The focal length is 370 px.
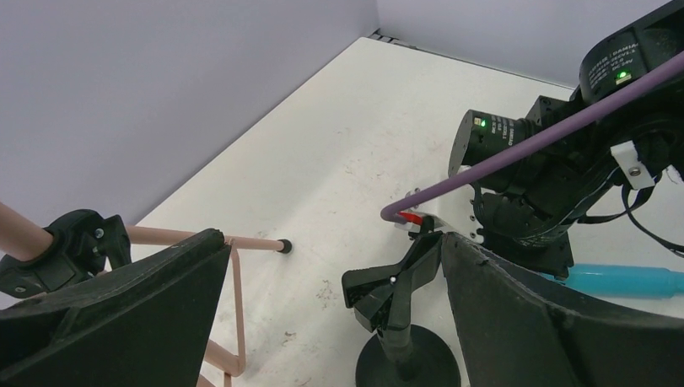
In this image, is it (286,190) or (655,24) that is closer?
(655,24)

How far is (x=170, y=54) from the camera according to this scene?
552 millimetres

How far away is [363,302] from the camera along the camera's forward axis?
219 mm

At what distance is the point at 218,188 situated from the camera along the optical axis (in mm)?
625

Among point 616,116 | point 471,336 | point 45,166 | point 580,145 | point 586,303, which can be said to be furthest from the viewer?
point 45,166

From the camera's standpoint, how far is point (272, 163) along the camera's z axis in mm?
639

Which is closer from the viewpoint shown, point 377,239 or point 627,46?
point 627,46

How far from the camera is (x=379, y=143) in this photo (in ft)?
2.024

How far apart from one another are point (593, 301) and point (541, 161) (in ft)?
0.639

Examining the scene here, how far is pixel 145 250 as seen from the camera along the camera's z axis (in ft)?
1.574

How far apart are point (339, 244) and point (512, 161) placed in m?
0.316

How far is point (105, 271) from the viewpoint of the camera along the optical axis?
0.223 metres

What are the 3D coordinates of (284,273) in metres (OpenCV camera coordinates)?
(-0.078, 0.110, 0.500)

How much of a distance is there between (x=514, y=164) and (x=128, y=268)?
9.41 inches

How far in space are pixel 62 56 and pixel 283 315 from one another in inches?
16.87

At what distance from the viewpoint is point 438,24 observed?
76.0cm

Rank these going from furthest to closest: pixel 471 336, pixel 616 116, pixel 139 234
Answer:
pixel 139 234
pixel 616 116
pixel 471 336

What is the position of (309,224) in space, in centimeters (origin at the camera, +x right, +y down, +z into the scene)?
(-4.7, 4.6, 54.1)

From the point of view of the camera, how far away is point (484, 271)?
0.102 m

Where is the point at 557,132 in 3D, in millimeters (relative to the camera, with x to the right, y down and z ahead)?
(127, -36, 213)

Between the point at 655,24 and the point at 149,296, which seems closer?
the point at 149,296

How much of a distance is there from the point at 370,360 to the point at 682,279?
33.7 centimetres

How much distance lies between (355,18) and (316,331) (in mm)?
667
